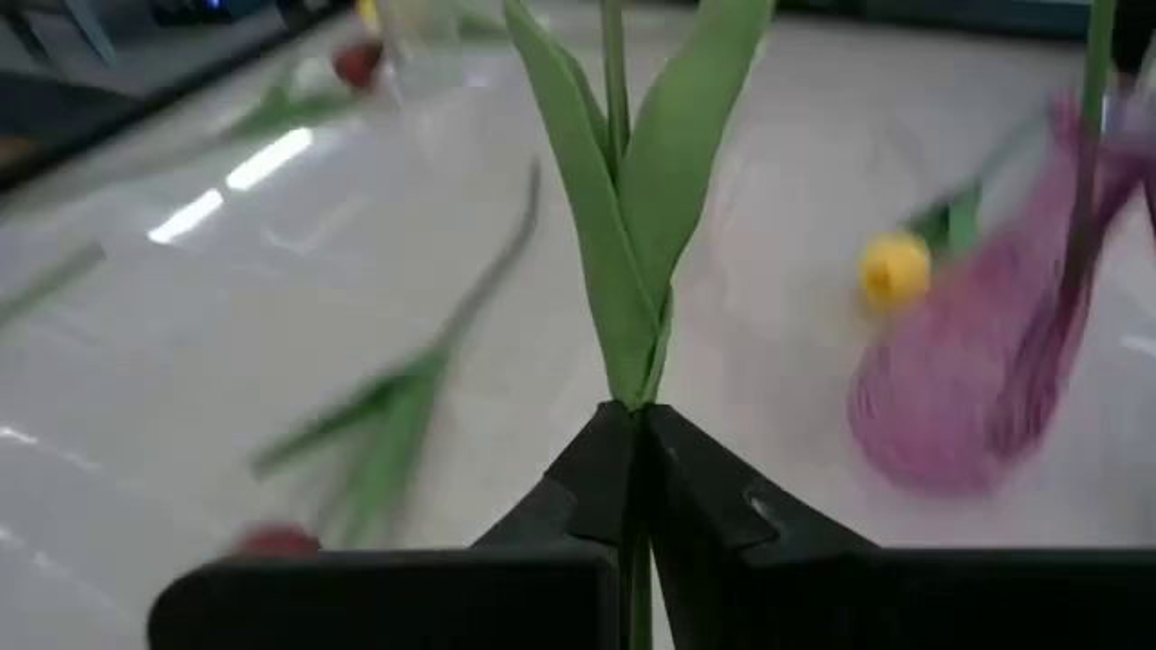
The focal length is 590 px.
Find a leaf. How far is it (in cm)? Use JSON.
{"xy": [663, 177], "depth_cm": 10.7}
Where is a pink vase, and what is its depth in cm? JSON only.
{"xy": [961, 378], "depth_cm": 21.4}
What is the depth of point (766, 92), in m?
0.470
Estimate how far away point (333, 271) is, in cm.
35.2
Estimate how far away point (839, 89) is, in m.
0.470
